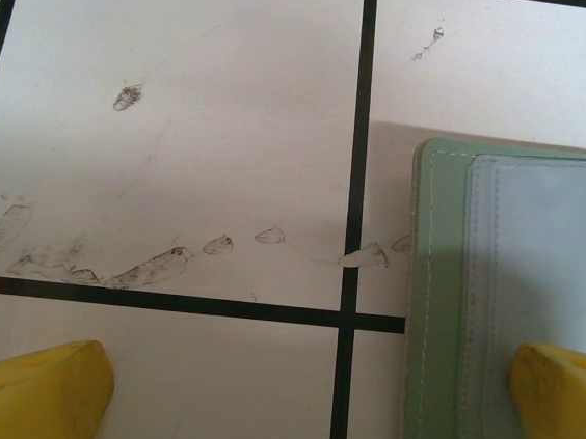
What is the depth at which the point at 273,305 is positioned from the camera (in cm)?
10.0

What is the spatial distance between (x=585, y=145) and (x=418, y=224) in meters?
0.057

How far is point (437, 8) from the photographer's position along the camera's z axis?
118mm

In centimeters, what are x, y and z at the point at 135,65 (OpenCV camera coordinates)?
(-4.2, -4.1, 11.0)

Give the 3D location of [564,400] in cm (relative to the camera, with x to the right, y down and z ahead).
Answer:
(5.1, 3.4, 7.5)

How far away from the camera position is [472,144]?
0.356 ft

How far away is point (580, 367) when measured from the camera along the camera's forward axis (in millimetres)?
76

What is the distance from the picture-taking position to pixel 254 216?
0.342ft

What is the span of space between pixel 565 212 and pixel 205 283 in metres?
0.087

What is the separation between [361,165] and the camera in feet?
0.354

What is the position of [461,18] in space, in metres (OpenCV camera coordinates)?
(0.050, -0.059, 0.118)

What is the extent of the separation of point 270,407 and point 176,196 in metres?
0.056

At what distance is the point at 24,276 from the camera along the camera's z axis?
0.099 meters

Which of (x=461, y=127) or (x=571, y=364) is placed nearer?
(x=571, y=364)

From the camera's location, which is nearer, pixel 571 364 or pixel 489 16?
pixel 571 364

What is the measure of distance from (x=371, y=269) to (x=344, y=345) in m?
0.020

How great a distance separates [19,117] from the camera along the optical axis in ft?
0.348

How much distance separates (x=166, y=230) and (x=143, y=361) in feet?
0.102

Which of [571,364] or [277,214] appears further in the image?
[277,214]

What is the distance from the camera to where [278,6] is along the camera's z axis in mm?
116

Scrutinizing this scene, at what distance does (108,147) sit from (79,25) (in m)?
0.037
